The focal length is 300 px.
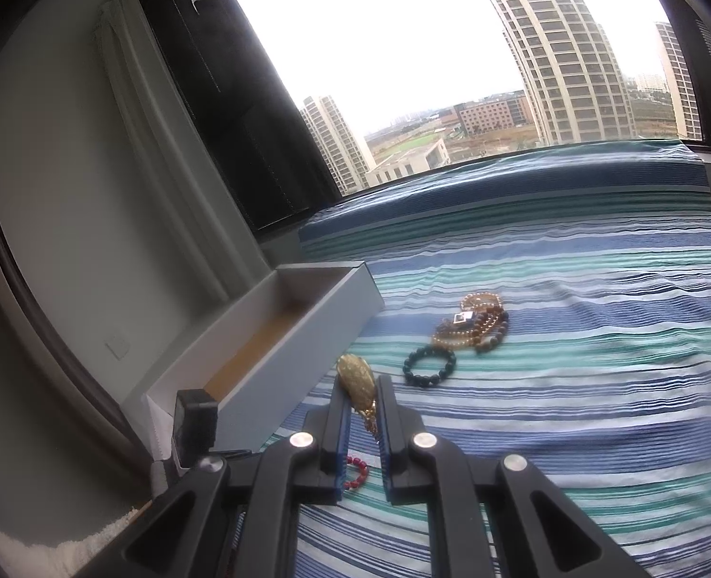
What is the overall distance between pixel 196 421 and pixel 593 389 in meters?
0.398

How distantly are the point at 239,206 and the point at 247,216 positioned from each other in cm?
6.1

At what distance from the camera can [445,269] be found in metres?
0.576

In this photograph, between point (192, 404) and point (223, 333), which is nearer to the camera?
point (192, 404)

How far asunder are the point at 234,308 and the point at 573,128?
101.1 cm

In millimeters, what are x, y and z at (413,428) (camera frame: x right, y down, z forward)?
(18, 43, 83)

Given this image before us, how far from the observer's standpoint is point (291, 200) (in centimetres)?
106.0

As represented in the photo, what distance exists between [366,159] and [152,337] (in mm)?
1044

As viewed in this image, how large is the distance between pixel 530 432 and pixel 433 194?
1.905 feet

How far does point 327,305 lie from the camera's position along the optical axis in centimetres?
47.5

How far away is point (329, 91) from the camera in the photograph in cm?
77.9

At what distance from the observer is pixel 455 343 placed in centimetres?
40.5

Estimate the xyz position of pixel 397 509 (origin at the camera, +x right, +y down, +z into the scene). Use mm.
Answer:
(43, 229, 240)

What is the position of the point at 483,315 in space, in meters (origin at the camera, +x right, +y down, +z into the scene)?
(0.193, 0.038, 0.413)

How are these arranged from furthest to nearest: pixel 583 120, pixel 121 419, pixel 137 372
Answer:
pixel 137 372, pixel 121 419, pixel 583 120

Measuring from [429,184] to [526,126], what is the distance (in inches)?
13.49

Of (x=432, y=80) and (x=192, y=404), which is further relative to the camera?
(x=432, y=80)

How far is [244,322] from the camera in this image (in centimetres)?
68.2

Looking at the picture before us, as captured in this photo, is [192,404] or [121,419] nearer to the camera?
[192,404]

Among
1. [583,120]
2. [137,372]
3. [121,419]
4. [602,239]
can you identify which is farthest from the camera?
[137,372]

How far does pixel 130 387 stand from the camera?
0.857m

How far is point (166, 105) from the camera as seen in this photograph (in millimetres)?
727

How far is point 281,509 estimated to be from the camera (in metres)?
0.050
